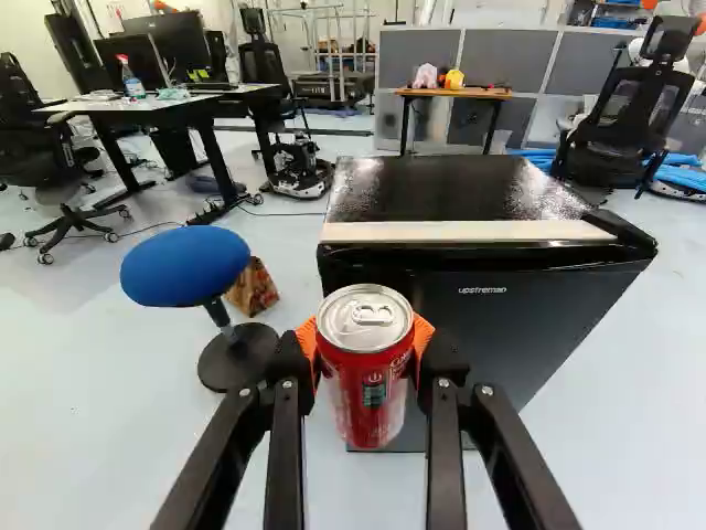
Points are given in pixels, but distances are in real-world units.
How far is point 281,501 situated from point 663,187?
364.3 cm

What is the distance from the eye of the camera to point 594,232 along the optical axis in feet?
1.255

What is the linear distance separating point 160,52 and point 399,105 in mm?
2229

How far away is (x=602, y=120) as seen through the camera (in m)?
1.511

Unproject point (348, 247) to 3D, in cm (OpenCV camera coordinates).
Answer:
(-2.2, -4.1, 35.6)

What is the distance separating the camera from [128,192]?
97.41 inches

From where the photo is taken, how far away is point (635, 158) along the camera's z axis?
151.5cm

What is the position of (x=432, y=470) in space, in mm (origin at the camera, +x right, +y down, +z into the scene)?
(24, 66, 90)

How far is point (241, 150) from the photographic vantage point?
133.94 inches

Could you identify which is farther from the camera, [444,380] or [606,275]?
[606,275]

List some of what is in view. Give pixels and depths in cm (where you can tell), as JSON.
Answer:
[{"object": "red drink can", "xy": [368, 387]}, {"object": "fridge", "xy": [464, 197], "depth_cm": 47.9}]

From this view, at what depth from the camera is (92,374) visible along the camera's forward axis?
41.61 inches

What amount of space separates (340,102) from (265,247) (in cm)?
445.6

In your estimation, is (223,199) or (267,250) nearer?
(267,250)

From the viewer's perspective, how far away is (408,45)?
251.2 cm

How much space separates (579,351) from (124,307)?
7.285 feet

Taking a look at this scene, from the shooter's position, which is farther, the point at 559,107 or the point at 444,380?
the point at 559,107

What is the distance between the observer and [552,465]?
0.830m
